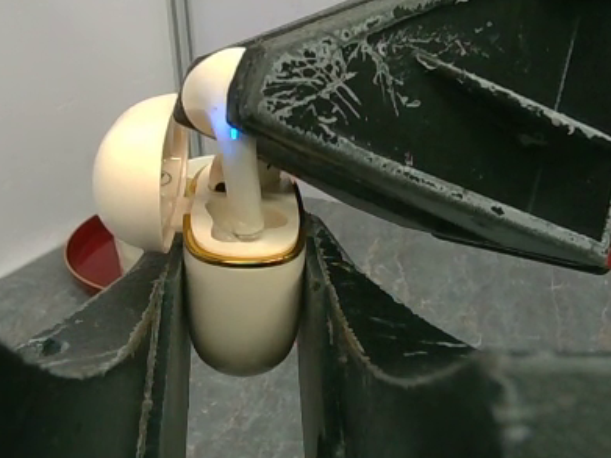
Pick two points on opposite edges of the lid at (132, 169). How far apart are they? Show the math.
Physical span ≈ 1.8 cm
Edge pixels: (94, 165), (185, 175)
Span in the image = √((185 − 94)² + (175 − 165)²) = 92 px
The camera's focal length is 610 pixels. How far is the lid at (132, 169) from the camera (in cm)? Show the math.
Distance from the camera = focal length × physical span / span in the image = 610 × 1.8 / 92 = 11.9 cm
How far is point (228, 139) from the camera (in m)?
0.10
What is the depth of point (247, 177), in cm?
10.9
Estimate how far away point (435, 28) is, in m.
0.11
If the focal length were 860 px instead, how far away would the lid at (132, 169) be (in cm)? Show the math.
Distance from the camera = focal length × physical span / span in the image = 860 × 1.8 / 92 = 16.8 cm
